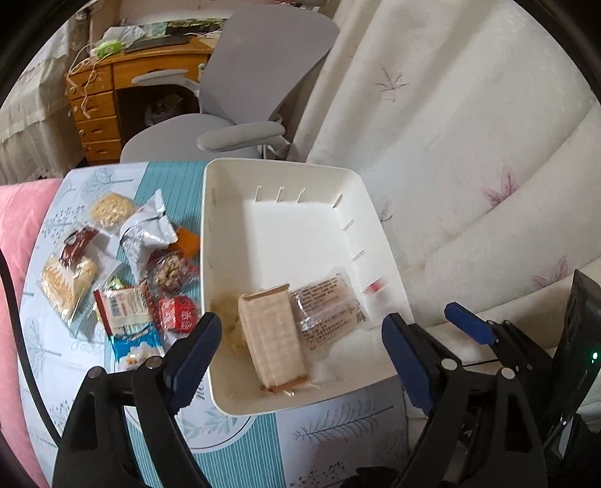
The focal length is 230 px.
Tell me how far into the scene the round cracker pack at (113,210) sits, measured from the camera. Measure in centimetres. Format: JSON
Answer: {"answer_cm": 26.8}
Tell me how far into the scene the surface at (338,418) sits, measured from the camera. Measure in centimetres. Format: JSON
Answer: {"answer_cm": 26.3}
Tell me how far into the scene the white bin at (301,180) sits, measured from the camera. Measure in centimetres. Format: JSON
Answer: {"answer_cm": 37.0}
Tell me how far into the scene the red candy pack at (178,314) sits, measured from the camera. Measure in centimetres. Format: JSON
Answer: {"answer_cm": 24.2}
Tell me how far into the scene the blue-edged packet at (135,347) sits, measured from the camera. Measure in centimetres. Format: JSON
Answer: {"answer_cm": 21.2}
